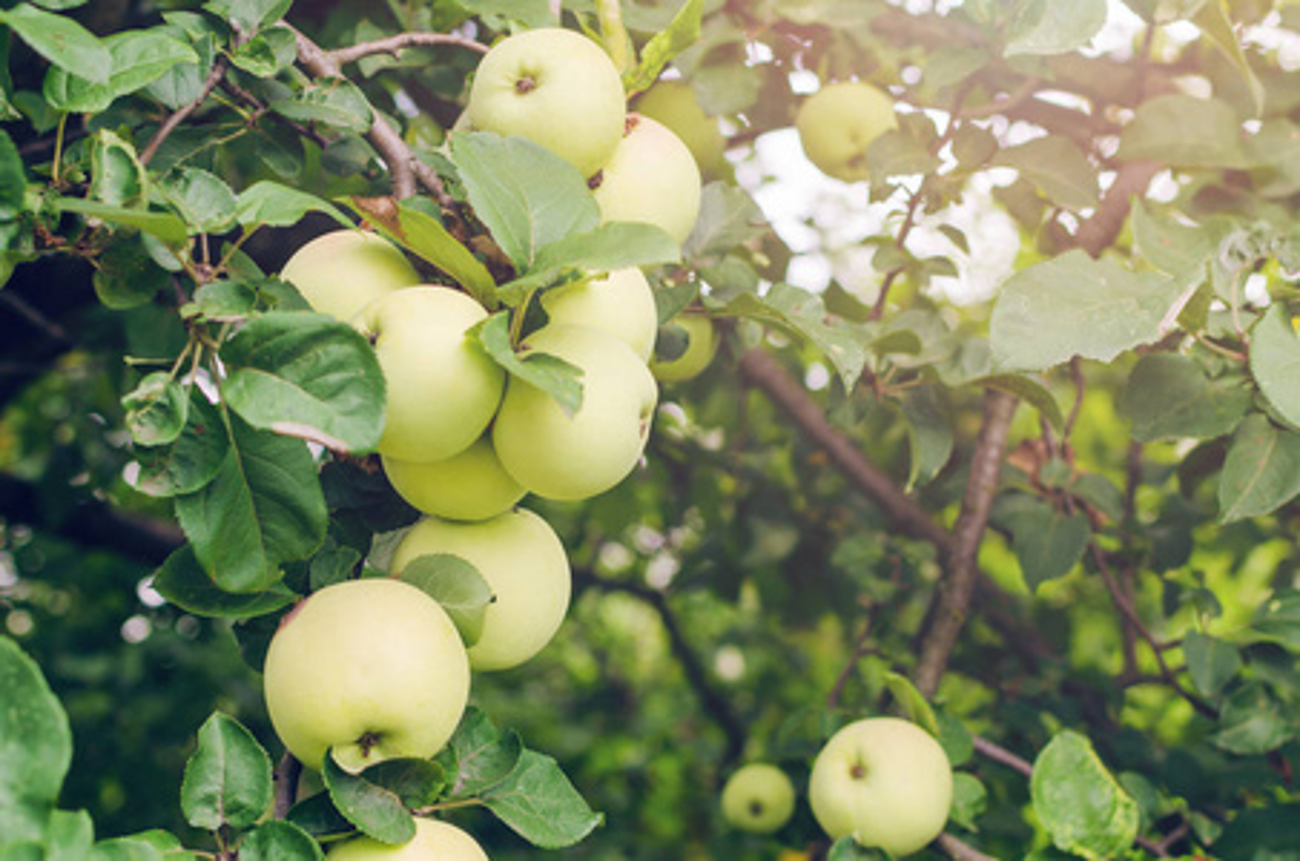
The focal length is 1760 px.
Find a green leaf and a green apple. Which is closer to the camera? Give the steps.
Green leaf: at (1077, 311), depth ≈ 71.6 cm
Green apple: at (365, 675), depth ≈ 56.5 cm
Depths: 56.5 < 71.6
Closer to the camera: green apple
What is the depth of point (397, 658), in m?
0.57
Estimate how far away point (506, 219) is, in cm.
58.6
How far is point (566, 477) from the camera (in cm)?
59.0
